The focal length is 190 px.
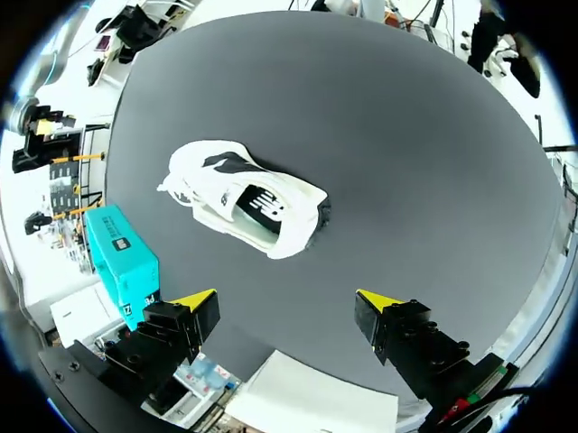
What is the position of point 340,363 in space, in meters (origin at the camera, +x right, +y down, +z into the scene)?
(0.111, 0.299, 0.309)

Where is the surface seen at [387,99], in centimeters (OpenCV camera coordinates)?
(14.0, -17.0, 19.9)

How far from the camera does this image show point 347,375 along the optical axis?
310mm

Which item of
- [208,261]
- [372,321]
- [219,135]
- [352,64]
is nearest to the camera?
[372,321]

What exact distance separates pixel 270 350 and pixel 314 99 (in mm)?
503

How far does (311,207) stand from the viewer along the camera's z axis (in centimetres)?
20.8

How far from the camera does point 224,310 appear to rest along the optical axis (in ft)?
1.283

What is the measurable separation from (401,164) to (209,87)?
37.3 centimetres

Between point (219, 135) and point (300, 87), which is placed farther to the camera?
point (219, 135)

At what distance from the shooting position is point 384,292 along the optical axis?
0.255 meters

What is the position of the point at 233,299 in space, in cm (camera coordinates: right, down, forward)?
(-11.5, 16.7, 37.0)

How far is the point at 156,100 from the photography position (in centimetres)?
35.8

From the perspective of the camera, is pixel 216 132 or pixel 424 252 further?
pixel 216 132

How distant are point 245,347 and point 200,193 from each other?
398mm

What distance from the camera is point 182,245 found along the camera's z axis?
0.397 meters

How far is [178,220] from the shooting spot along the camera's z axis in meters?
0.386

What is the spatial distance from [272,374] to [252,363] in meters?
0.159

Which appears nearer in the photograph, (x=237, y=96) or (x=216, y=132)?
(x=237, y=96)

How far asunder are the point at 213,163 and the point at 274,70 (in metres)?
0.190

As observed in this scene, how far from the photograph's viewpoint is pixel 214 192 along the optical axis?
8.74 inches

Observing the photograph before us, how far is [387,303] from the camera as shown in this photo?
0.083 metres

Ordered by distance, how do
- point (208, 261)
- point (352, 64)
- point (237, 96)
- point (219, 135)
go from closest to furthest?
point (352, 64) → point (237, 96) → point (219, 135) → point (208, 261)

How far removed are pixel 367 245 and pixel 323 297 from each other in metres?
0.112
